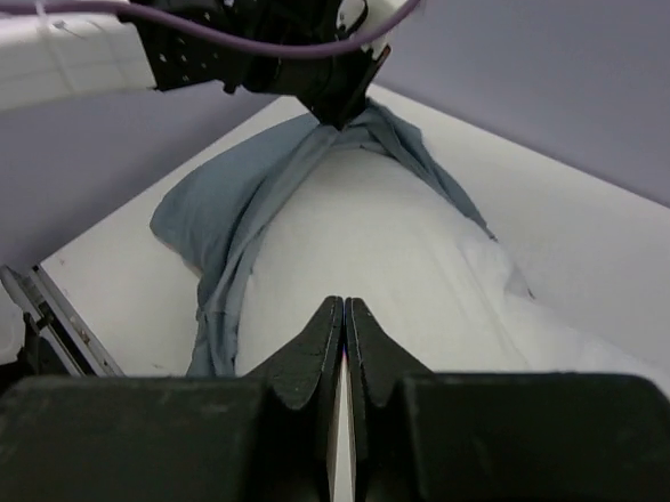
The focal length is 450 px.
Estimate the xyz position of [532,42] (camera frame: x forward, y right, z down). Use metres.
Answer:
(0.642, 0.290, -0.306)

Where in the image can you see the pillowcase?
(227, 203)

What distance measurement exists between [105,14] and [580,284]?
0.594 metres

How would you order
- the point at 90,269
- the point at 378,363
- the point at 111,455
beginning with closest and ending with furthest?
the point at 111,455 < the point at 378,363 < the point at 90,269

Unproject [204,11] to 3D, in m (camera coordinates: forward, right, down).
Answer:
(0.303, -0.089, -0.163)

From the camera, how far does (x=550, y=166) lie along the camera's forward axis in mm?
715

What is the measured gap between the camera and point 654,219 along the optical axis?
0.627 meters

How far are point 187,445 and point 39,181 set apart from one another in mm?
865

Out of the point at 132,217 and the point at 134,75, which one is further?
the point at 132,217

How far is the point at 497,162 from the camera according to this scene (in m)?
0.735

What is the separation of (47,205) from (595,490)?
0.904 metres

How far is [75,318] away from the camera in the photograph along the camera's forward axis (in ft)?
2.219

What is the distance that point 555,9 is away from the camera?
1.928 ft

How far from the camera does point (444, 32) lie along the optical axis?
742 mm

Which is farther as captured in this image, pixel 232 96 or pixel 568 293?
pixel 232 96

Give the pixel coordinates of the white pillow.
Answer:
(381, 232)

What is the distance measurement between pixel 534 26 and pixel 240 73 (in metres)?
0.495

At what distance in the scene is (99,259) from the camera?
2.432 feet

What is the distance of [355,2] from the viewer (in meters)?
0.381
